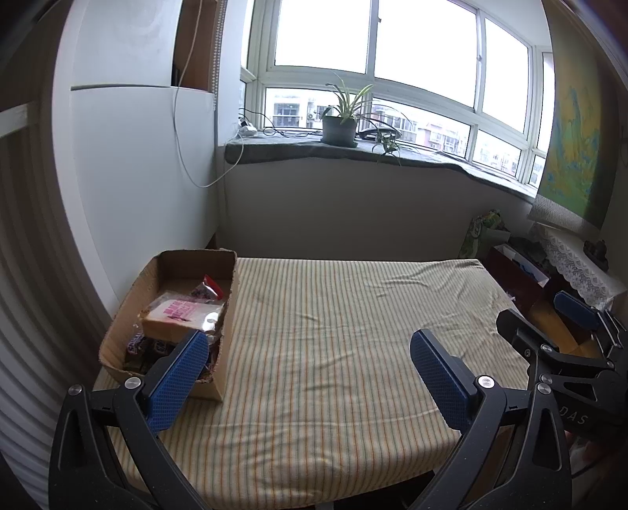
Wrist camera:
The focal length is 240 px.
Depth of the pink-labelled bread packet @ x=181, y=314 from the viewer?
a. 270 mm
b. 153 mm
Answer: a
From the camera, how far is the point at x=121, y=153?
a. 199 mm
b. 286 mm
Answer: b
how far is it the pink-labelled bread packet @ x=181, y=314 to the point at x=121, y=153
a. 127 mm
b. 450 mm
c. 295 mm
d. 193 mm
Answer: c
